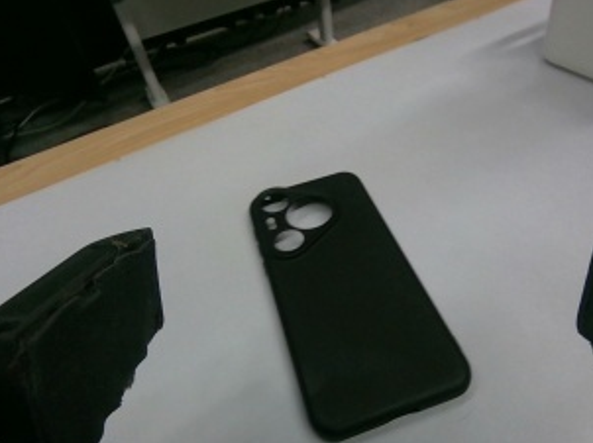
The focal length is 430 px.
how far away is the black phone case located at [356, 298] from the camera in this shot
About 22.1 cm.
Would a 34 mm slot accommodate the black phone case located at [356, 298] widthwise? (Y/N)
N
